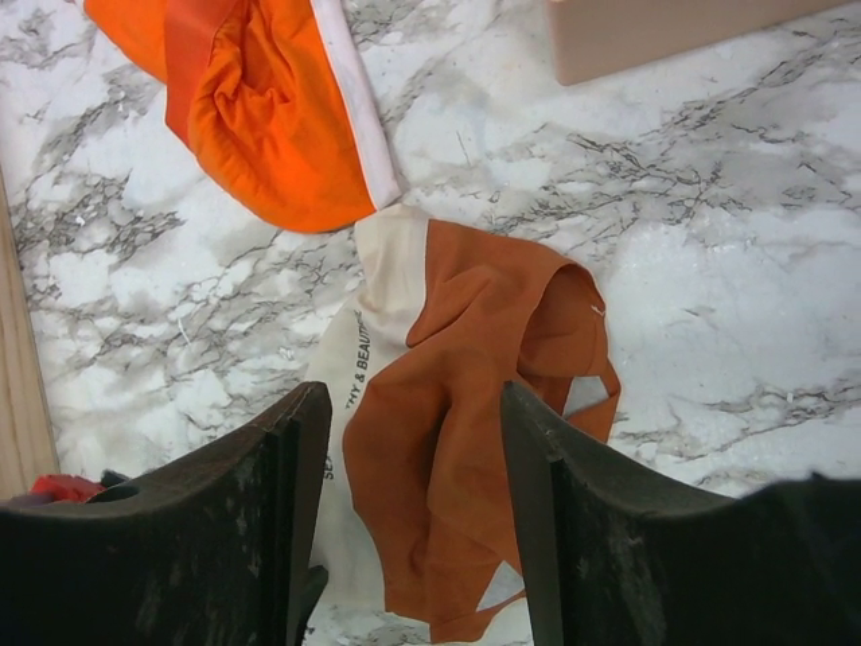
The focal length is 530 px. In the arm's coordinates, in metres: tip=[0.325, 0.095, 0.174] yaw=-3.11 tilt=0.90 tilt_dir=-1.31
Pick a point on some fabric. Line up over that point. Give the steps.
Fabric: pixel (462, 310)
Going straight down, the gripper lands at: (484, 366)
Offset right in the image ≈ -0.012 m
Offset up in the image ≈ 0.027 m
Image right, in the arm's axes = (cos(yaw), sin(yaw)) = (cos(-3.11), sin(-3.11)) = (-1.000, -0.032)
Image up, in the arm's axes = (-sin(yaw), cos(yaw)) = (0.032, -1.000)
Move = offset right × image right + offset up × image up = -0.012 × (-1.000, -0.032) + 0.027 × (0.032, -1.000) = (0.013, -0.027) m
New position = tip + move = (0.325, 0.095) + (0.013, -0.027) = (0.338, 0.068) m
Distance to move = √(0.013² + (-0.027)²) = 0.030 m
Already lined up (within 0.02 m)? 0.030 ≥ 0.02, so no
